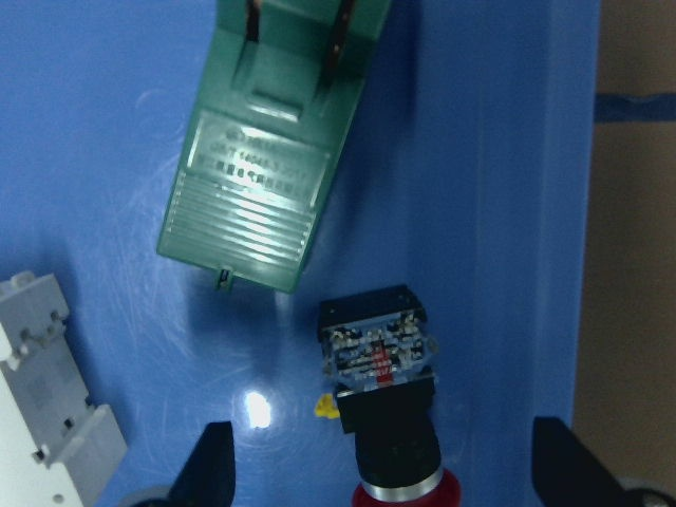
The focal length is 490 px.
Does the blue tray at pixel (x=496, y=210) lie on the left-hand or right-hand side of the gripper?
With the gripper as reference, the blue tray at pixel (x=496, y=210) sits to the right.
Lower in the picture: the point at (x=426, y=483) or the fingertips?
In the picture, the point at (x=426, y=483) appears lower than the fingertips.
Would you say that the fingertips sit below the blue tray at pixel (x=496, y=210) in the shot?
Yes.
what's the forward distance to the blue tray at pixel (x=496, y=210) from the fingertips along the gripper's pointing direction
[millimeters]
To be level with the blue tray at pixel (x=496, y=210), the gripper must still advance 17 mm.
